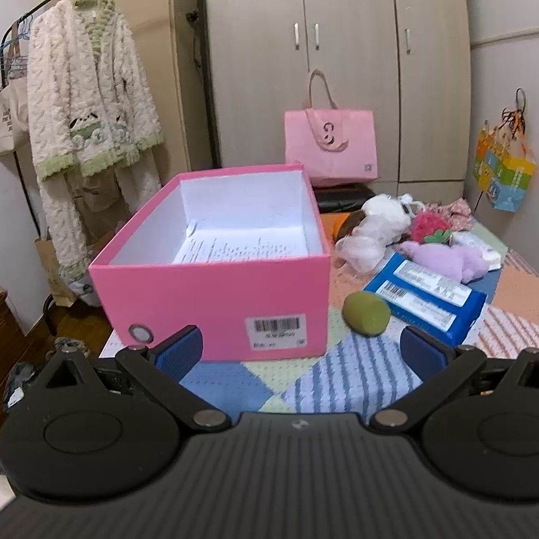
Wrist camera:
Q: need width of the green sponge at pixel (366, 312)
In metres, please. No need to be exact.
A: ~0.05 metres
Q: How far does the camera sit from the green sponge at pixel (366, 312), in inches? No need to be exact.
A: ~12 inches
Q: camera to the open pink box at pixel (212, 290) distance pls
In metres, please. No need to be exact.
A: ~0.23 metres
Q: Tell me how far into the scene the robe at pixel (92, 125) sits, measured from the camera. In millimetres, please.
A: ~737 millimetres
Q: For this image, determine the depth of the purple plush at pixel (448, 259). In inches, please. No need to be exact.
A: ~14 inches
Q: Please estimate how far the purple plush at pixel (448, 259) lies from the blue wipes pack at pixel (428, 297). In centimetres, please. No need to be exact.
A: ~8 centimetres
